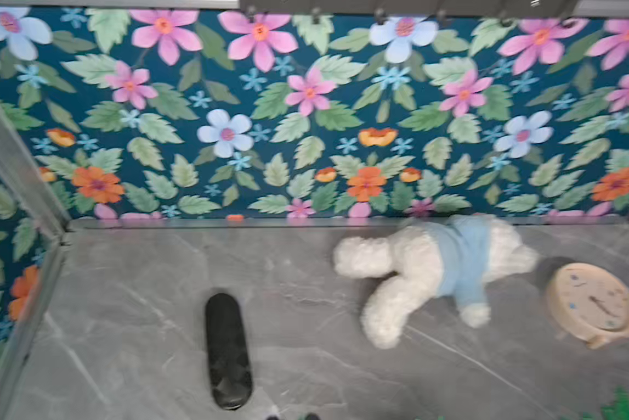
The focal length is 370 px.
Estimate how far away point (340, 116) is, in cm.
57.6
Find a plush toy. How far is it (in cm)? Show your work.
Location: (441, 258)
Endpoints: (376, 291), (535, 252)
Apparent size = √((535 - 376)² + (291 - 252)²) = 164 px
True size ≈ 25.4 cm
Distance from the camera = focal length × true size / apparent size = 370 × 25.4 / 164 = 57.3 cm
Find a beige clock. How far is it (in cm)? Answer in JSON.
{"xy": [591, 301], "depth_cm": 60.9}
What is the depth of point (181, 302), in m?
0.614
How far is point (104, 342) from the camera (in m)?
0.569
